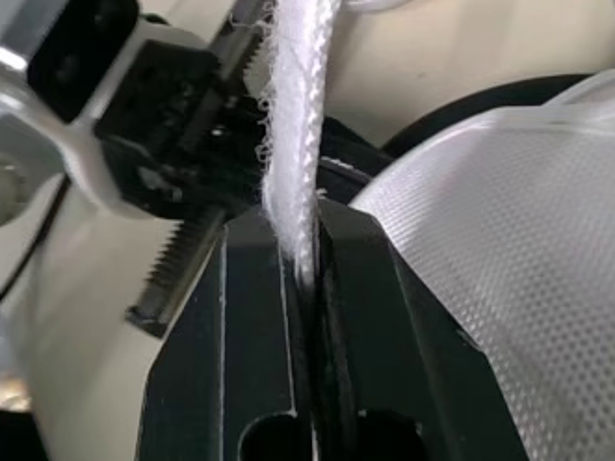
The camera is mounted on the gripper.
Taking 5.8 centimetres as the threshold, is the surface at (515, 168) beyond it from the camera?
1. No
2. Yes

2

Estimate the camera's range to the surface at (270, 339).
1. 12.9 centimetres
2. 6.8 centimetres

2

In this image, which is closer: the surface at (307, 315) or the surface at (573, 225)?
1. the surface at (573, 225)
2. the surface at (307, 315)

2

